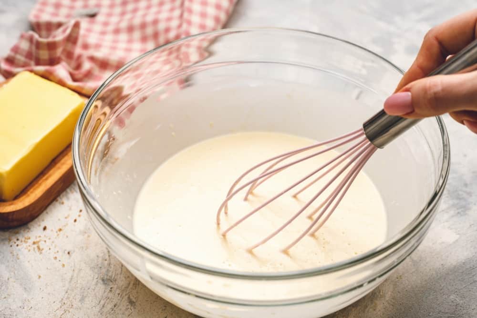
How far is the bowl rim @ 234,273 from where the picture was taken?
About 46 cm.

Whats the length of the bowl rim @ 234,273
About 22 cm.

